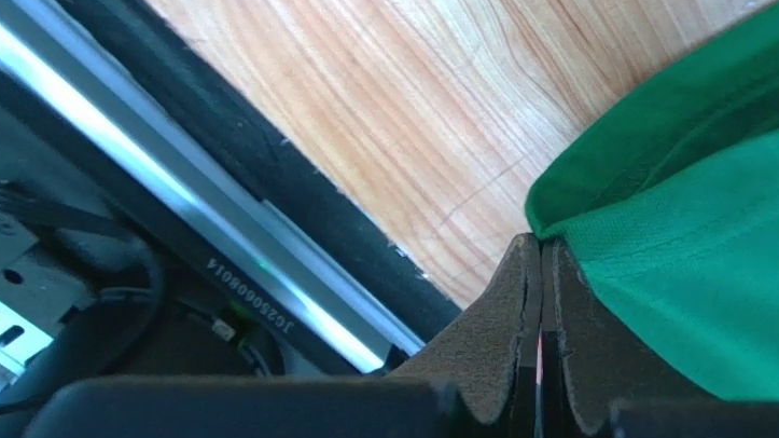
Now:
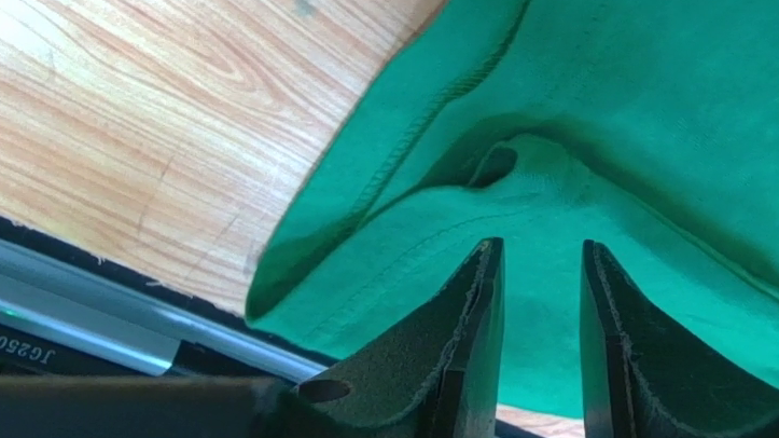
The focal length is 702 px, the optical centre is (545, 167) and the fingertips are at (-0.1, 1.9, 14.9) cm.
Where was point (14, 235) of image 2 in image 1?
[303, 208]
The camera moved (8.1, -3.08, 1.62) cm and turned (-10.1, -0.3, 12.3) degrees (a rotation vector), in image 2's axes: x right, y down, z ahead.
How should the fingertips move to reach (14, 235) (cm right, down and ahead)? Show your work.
In image 1: (303, 208)
Lens distortion: small
With the camera's turn undone = (303, 208) rotated by (10.1, 0.3, -12.3) degrees = (308, 135)
Parallax in x = 308 − 14 = 294 px
Pixels from centre = 308 − 545 = -237 px
Depth = (focal length × move right − pixels from centre × move ahead) ÷ parallax = (702 × 8.1 − (-237) × 1.62) ÷ 294 = (5686.2 − (-383.94)) ÷ 294 = 6070.14 ÷ 294 = 20.6 cm
Right of the camera ≈ -15.8 cm
Down from the camera ≈ 2.0 cm
From the fingertips = (right, down, depth) − fingertips = (-15.8, 2.0, 20.6) − (-0.1, 1.9, 14.9) = (-15.7, 0.1, 5.7) cm
Would the fingertips close on that exact spot? no
